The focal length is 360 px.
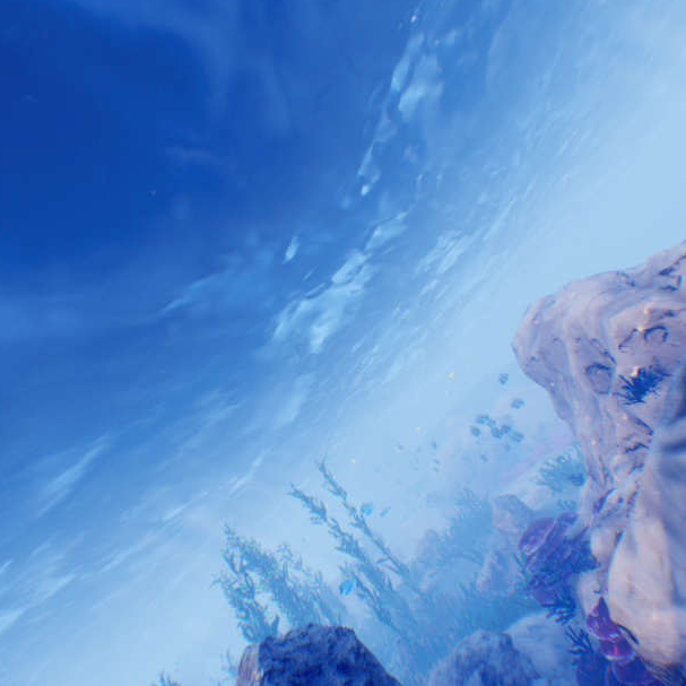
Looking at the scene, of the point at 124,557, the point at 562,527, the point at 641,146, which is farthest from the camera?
the point at 641,146

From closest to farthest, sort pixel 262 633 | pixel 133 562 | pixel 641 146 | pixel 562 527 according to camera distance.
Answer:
1. pixel 562 527
2. pixel 262 633
3. pixel 133 562
4. pixel 641 146

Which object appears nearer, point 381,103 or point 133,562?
point 381,103

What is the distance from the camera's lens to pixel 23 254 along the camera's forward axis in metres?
6.99

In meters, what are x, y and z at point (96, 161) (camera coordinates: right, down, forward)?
(-4.70, -3.46, 6.83)

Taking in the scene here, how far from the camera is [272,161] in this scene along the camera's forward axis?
9666 mm

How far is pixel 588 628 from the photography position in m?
5.48

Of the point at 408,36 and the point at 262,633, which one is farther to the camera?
the point at 262,633

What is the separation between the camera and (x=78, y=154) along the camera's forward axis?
6.56m

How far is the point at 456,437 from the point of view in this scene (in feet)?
116

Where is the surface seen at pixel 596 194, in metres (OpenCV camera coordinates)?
(35.90, -20.98, 52.22)

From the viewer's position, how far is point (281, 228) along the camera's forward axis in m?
11.6

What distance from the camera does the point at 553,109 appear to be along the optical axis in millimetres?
20614

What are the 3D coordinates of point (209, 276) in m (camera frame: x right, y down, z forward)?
(-4.02, -1.99, 10.81)

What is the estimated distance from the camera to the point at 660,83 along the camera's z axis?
34.2 meters

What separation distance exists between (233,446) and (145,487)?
513 centimetres

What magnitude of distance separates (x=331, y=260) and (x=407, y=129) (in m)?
5.37

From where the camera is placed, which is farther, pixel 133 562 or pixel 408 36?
pixel 133 562

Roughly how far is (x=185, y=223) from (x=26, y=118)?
3536 millimetres

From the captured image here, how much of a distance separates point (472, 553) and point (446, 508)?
12.3m

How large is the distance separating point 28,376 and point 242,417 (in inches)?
435

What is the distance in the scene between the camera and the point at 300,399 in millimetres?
23452

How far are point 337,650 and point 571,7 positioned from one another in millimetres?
22436
